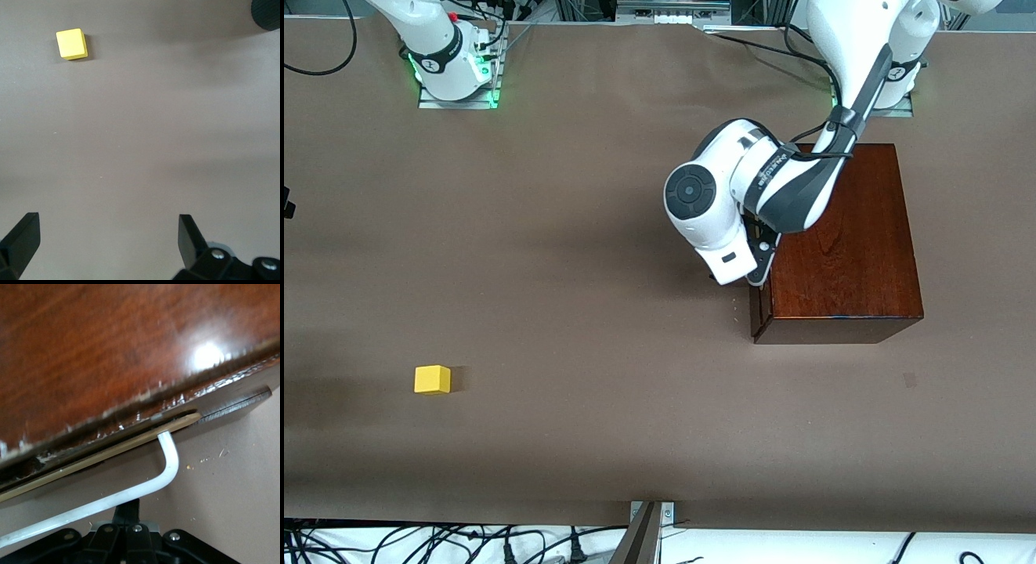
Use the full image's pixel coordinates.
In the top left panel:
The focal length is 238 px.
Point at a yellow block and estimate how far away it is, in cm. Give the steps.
Pixel: (70, 43)
Edges: (58, 46), (85, 42)
Apparent size = √((85 - 58)² + (46 - 42)²) = 27 px
Actual size ≈ 5.5 cm
Depth = focal length · actual size / apparent size = 238 · 5.5 / 27 = 48.5 cm
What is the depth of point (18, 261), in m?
0.12
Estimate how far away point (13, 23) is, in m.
0.51
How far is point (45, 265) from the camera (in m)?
0.63
